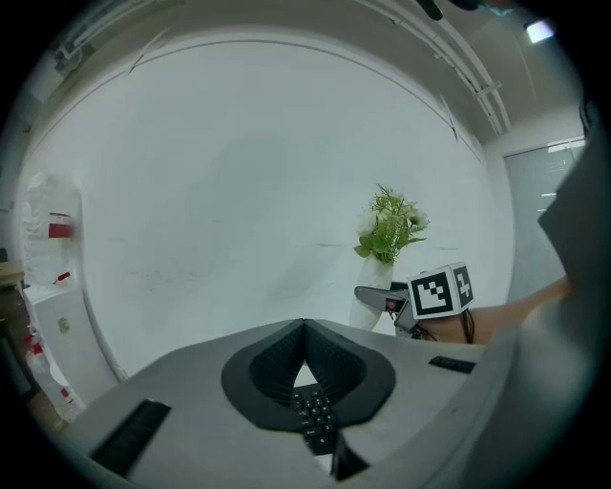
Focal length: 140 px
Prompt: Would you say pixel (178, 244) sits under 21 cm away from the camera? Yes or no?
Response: No

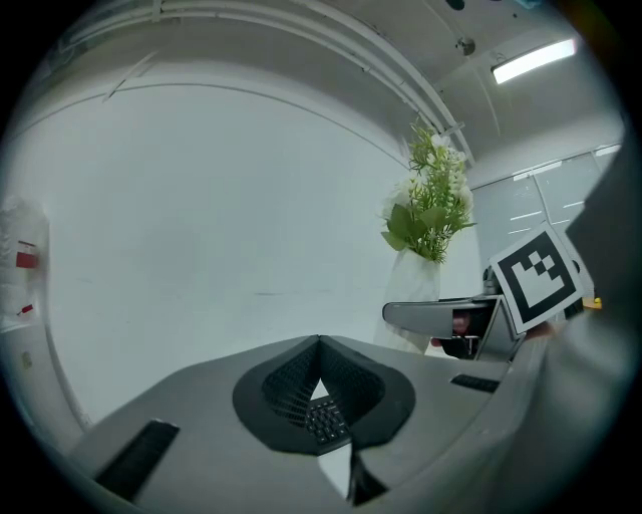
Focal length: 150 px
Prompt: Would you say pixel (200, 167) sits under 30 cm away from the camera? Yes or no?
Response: No

